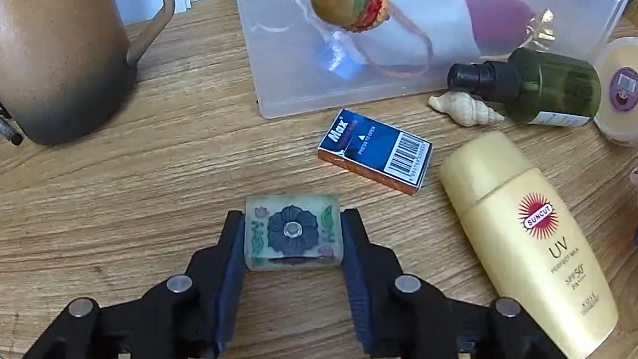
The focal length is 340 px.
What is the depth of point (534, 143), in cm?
15.3
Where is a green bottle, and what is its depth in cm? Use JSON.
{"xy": [548, 88], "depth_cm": 13.5}
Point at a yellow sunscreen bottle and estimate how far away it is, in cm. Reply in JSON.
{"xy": [529, 242], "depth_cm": 9.5}
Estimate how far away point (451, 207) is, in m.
0.13
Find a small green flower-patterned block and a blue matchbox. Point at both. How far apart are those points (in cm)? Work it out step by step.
Small green flower-patterned block: pixel (293, 232), depth ≈ 11.5 cm
Blue matchbox: pixel (375, 157), depth ≈ 14.3 cm
Difference in the image plane ≈ 4.3 cm
Depth difference = 14.3 − 11.5 = 2.8 cm
Total distance = √(difference in the image plane² + depth difference²) = √(4.3² + 2.8²) = 5.1 cm
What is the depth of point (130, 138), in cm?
16.2
